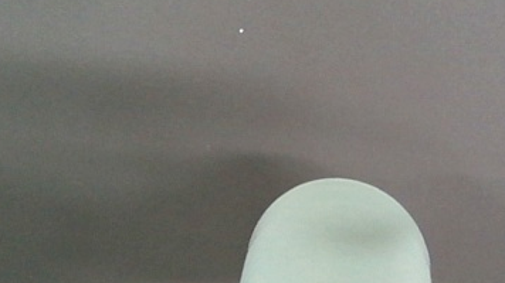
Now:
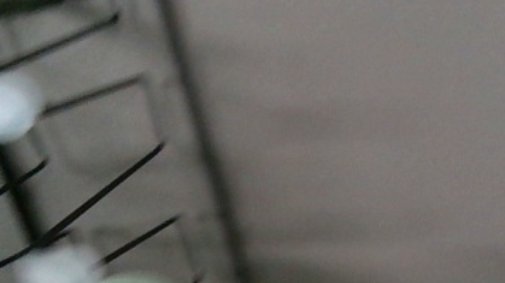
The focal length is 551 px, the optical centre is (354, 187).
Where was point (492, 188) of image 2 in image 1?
[66, 155]
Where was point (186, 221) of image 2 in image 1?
out of view
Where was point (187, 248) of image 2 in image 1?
out of view
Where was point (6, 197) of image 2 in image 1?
out of view
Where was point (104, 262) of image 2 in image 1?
out of view
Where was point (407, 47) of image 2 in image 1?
out of view
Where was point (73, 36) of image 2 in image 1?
out of view
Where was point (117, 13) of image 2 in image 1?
out of view
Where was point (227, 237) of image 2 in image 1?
out of view
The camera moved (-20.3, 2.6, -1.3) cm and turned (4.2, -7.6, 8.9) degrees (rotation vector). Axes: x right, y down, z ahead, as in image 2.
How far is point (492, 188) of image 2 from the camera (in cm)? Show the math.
Match in image 1: (66, 155)
Lens distortion: small
Corrected for the turn = (66, 155) rotated by (-4.2, 7.6, -8.9) degrees = (155, 233)
Shift in x = 155 − 492 = -337 px
Pixels from centre = 155 − 354 = -199 px
Depth = (focal length × move right − pixels from centre × move ahead) / shift = (551 × (-20.3) − (-199) × (-1.3)) / (-337) = (-11185.3 − 258.7) / (-337) = -11444 / (-337) = 34.0 cm
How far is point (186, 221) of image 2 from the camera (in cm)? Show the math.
Match in image 1: out of view, so can't triangulate
Estimated depth ≈ 34.9 cm
